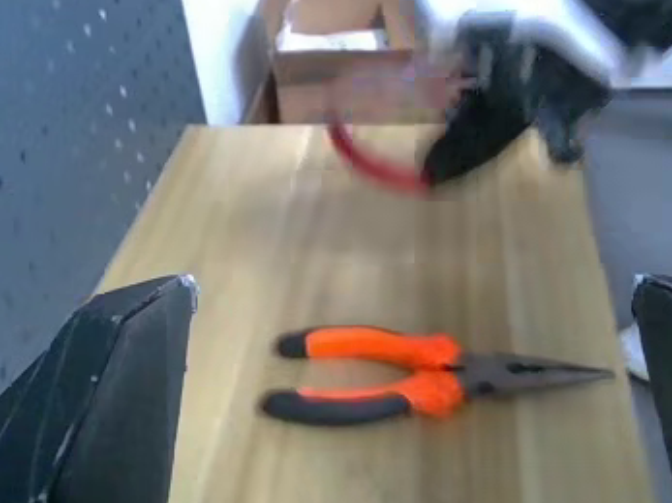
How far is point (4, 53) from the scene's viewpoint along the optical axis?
0.342 metres

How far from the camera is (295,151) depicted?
54.3 centimetres

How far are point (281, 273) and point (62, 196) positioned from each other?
12.5 cm

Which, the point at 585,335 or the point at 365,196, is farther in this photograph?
the point at 365,196

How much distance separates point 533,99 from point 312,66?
74.7 centimetres

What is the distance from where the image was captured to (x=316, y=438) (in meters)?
0.349

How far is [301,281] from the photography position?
433 millimetres

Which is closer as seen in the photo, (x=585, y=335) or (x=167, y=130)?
(x=585, y=335)

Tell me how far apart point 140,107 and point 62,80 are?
100mm

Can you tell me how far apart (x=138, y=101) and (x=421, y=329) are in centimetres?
23.7

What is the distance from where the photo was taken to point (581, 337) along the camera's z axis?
14.99 inches

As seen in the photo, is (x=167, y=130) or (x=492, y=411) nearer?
(x=492, y=411)

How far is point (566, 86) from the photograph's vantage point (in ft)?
1.033

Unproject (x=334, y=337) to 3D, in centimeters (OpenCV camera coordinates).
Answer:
(-0.1, 4.3, 38.4)

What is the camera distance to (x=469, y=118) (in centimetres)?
33.3

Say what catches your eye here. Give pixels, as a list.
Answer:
- ring (384,155)

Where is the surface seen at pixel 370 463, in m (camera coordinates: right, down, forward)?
(0.015, 0.093, 0.336)

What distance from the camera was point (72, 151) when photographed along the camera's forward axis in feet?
1.341
